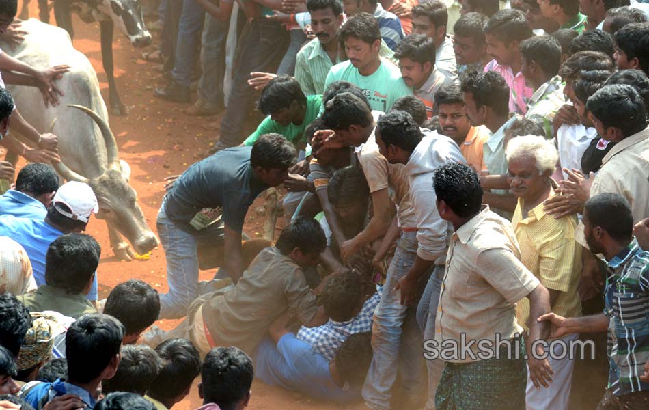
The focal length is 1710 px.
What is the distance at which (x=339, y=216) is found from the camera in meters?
12.8

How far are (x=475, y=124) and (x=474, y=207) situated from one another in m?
3.29

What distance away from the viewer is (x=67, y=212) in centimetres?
1127

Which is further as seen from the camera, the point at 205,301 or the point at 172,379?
the point at 205,301

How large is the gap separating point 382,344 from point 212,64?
1173 centimetres

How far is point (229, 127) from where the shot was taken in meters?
20.8

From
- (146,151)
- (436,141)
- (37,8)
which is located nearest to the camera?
(436,141)

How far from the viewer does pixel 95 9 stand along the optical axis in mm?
23844

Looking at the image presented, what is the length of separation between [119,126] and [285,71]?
554 cm

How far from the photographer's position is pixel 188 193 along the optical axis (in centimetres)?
1330

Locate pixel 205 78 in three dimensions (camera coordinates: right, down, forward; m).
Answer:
(-1.63, -1.73, 23.27)

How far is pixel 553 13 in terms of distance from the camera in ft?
49.2

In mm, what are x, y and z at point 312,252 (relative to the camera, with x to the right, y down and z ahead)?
(-87, 347, 12461)

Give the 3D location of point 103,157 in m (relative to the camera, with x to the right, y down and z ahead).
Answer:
(-2.34, -0.50, 18.06)

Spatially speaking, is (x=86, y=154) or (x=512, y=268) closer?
(x=512, y=268)

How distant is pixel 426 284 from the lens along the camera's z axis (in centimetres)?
1163

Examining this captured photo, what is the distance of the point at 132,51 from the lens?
2769 centimetres

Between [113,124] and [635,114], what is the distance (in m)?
15.0

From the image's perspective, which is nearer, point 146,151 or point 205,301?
point 205,301

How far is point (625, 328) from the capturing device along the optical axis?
8.44 m

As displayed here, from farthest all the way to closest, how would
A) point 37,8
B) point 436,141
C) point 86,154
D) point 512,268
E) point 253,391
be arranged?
point 37,8 → point 86,154 → point 253,391 → point 436,141 → point 512,268

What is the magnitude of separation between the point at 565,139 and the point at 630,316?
2.82 metres

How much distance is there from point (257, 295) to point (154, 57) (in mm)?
14833
